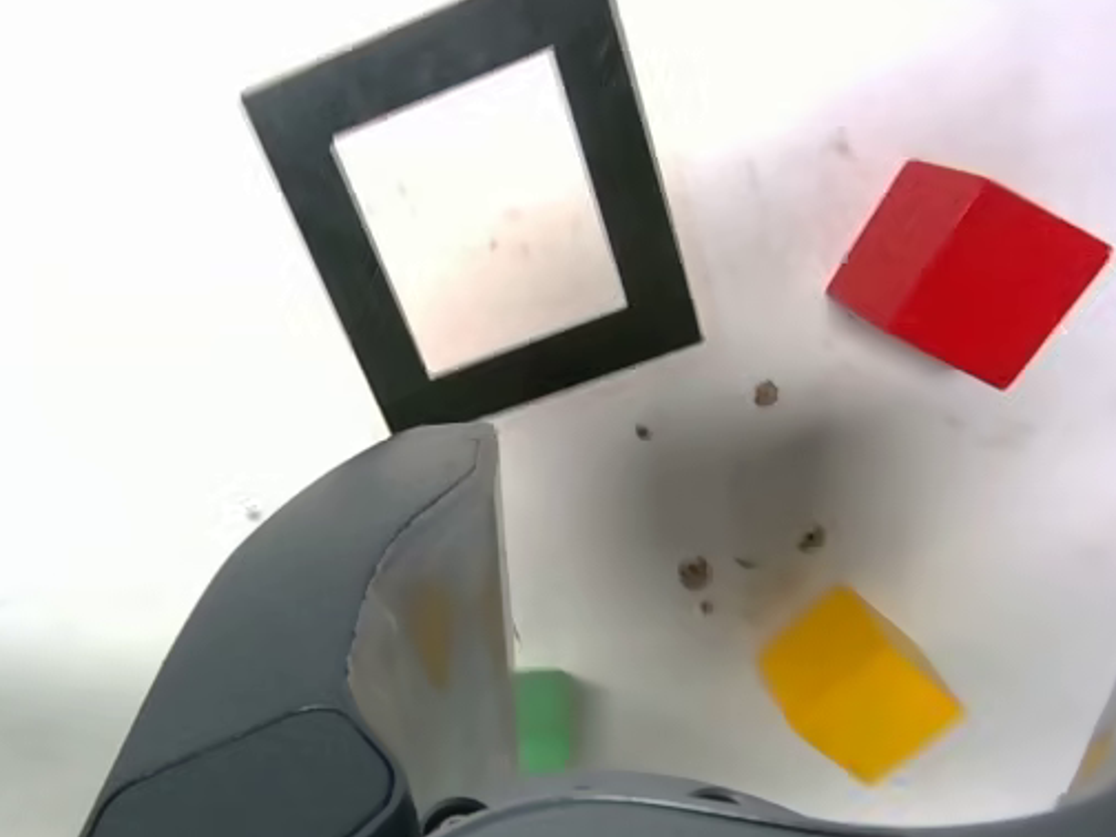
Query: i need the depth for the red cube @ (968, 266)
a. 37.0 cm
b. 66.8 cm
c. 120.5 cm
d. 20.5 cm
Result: d. 20.5 cm
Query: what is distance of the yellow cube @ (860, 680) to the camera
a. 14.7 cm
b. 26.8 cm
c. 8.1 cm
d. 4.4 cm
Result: b. 26.8 cm
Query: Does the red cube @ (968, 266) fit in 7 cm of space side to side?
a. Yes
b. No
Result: a. Yes
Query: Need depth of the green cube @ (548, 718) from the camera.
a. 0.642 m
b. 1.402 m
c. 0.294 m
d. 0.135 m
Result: c. 0.294 m
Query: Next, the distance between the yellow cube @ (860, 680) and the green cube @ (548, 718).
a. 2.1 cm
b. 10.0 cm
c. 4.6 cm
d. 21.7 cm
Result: b. 10.0 cm
